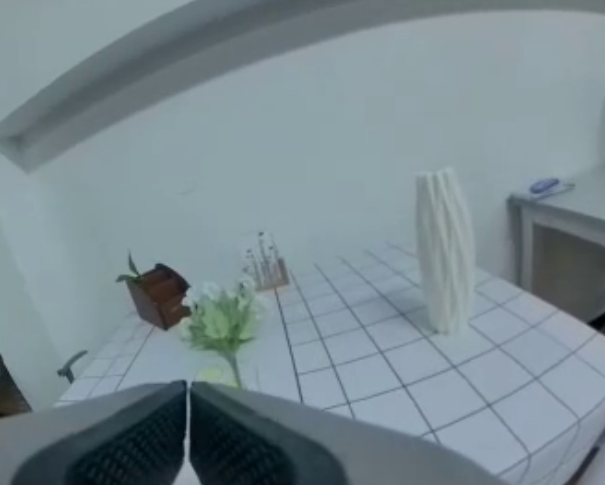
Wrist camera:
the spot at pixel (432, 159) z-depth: 0.83 metres.
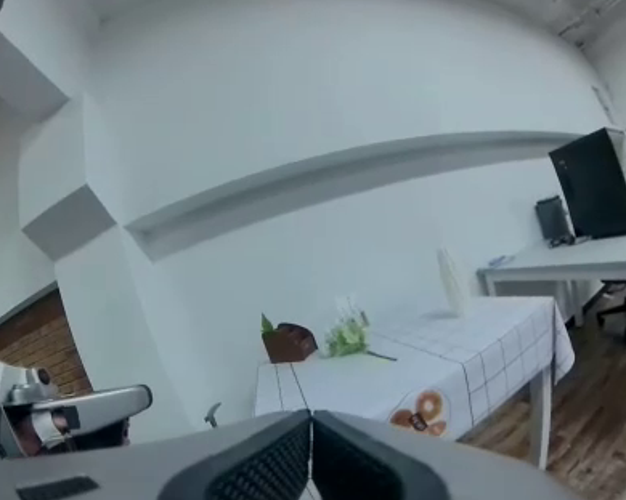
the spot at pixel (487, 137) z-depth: 1.26 metres.
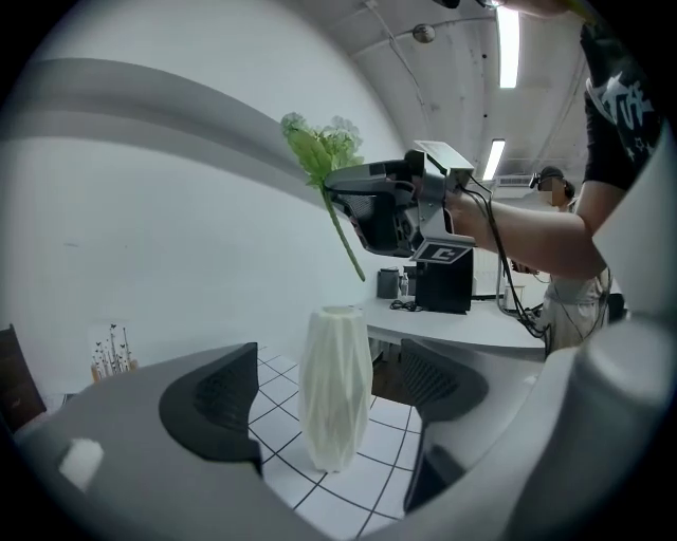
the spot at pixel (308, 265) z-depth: 0.74 metres.
